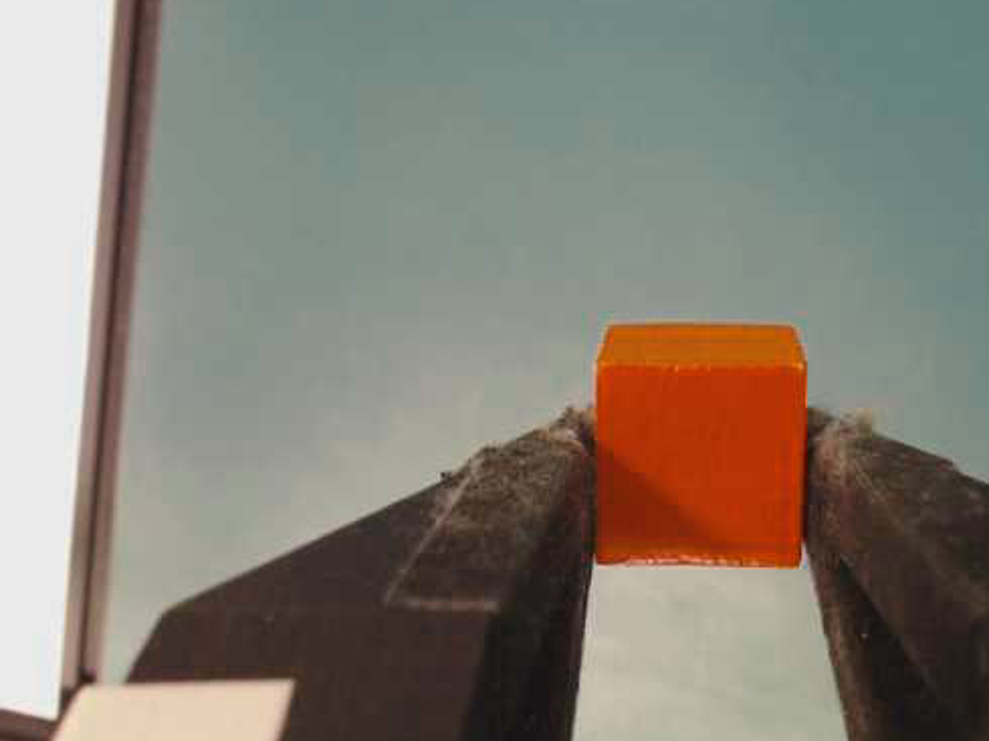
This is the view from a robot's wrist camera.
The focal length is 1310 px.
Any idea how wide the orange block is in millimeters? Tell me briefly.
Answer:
A grasp on the orange block requires a jaw opening of about 22 millimeters.
